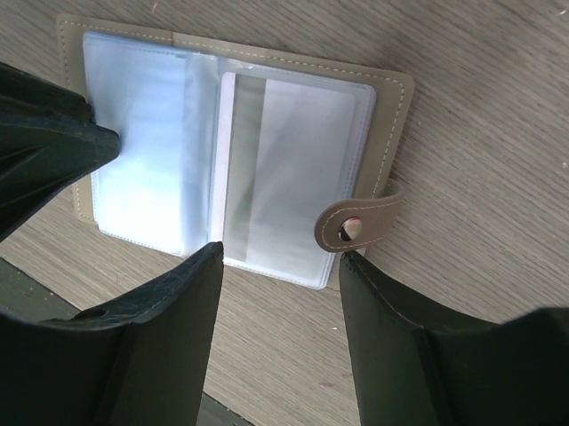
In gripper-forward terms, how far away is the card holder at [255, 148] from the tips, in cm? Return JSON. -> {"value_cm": 3.3}
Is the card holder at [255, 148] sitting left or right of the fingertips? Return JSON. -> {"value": "left"}
